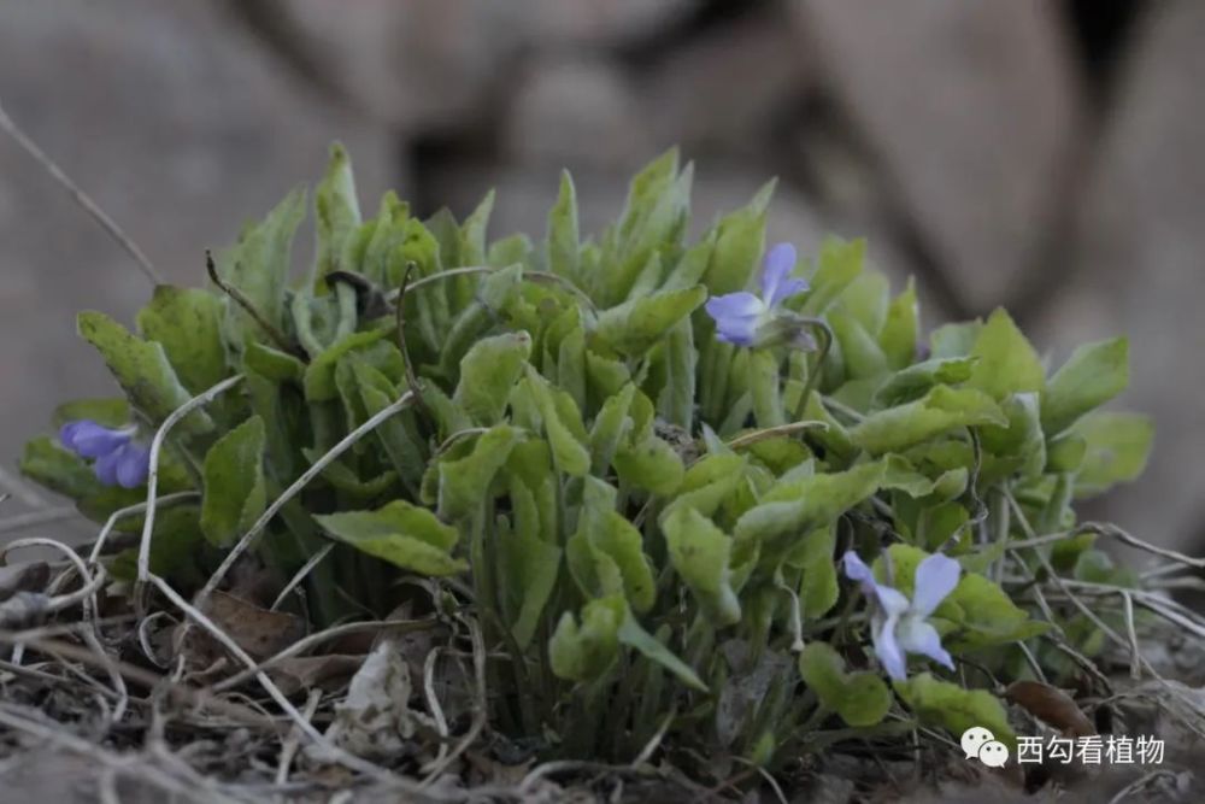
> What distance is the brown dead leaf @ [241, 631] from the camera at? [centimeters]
That's 34.0cm.
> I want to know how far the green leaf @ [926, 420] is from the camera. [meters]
About 0.332m.
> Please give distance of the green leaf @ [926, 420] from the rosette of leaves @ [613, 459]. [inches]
It comes to 1.9in.
